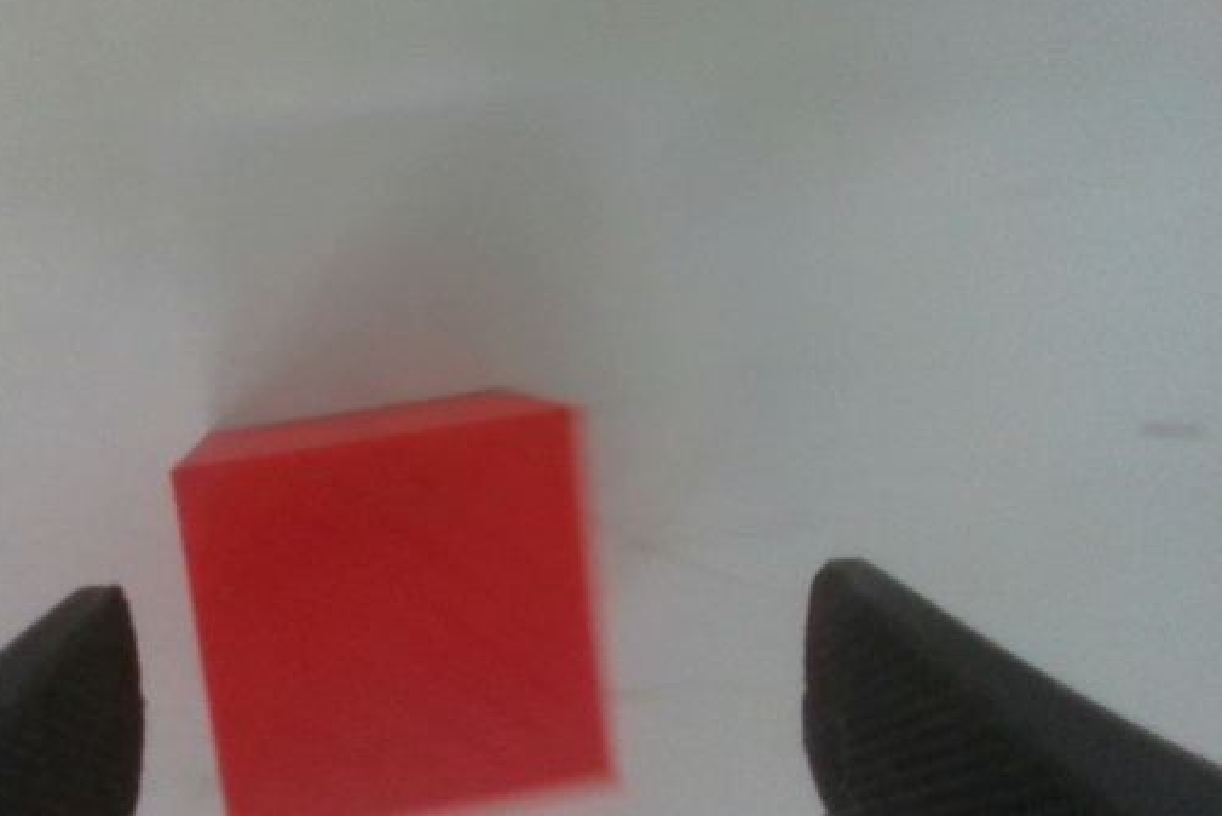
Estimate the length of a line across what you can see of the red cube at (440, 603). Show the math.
Actual size ≈ 5.3 cm
Edge pixels: (198, 641), (588, 581)
Size in pixels = √((588 - 198)² + (641 - 581)²) = 395 px
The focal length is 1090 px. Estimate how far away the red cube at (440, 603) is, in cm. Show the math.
Distance = focal length × actual size / size in pixels = 1090 × 5.3 / 395 = 14.6 cm
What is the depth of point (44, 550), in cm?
17.5
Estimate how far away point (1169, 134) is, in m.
0.189
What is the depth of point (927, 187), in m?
0.185
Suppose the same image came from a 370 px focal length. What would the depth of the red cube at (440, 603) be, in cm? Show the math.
Distance = focal length × actual size / size in pixels = 370 × 5.3 / 395 = 5.0 cm
